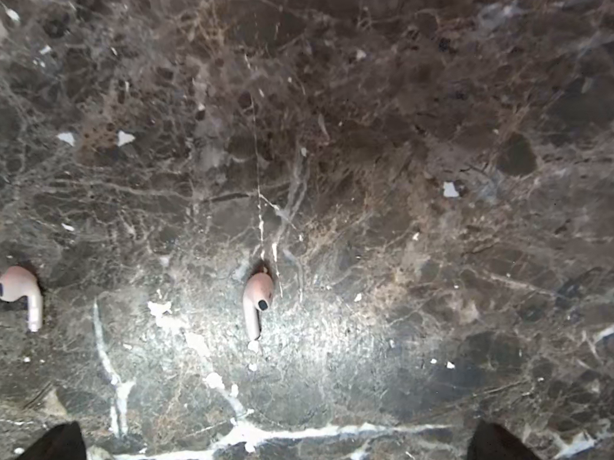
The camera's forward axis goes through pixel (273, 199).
**Question:** How far and in which direction is the earbud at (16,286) from the gripper's fingertips? Give it as x, y, z in cm using camera axes x right, y down, z forward.
**Answer:** (-12.2, -2.1, 9.5)

**Question:** Estimate the camera-relative 3D coordinates of the marble. Units: cm. Axes: x right, y down, z forward.
**Answer:** (8.1, -5.3, 16.8)

